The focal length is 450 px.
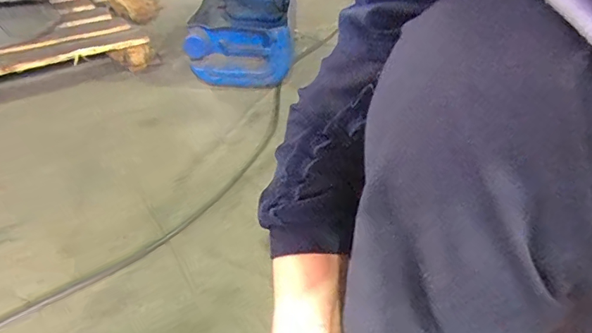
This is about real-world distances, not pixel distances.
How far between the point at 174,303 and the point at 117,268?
0.421ft

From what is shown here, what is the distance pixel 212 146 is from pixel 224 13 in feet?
2.063

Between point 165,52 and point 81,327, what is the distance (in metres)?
0.966

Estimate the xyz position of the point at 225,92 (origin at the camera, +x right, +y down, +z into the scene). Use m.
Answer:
(-0.190, -0.200, 1.218)

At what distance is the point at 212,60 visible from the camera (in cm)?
119.9

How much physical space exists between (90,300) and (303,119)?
539mm

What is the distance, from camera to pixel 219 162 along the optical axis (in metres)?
1.017

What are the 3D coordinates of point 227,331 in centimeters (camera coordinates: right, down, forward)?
(-10.0, 24.2, 67.2)

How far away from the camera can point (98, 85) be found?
1.231 metres

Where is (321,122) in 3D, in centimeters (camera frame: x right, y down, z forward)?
(1.9, -3.3, 33.8)

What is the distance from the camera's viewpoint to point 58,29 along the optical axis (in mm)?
1180

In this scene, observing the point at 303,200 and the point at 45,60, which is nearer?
the point at 303,200

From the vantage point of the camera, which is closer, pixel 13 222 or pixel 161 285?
pixel 161 285

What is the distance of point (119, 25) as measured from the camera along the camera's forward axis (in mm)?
1285

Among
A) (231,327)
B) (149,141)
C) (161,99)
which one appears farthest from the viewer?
(161,99)

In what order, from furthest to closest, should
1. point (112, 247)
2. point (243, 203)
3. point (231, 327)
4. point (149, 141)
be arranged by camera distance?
1. point (149, 141)
2. point (243, 203)
3. point (112, 247)
4. point (231, 327)

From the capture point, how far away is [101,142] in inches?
40.03

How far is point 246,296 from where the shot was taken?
0.720 metres

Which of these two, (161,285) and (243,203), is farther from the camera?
(243,203)

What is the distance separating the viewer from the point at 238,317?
0.691 meters

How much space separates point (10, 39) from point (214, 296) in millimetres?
980

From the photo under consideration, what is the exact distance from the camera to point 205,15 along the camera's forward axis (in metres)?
1.406

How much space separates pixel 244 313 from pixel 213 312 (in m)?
0.048
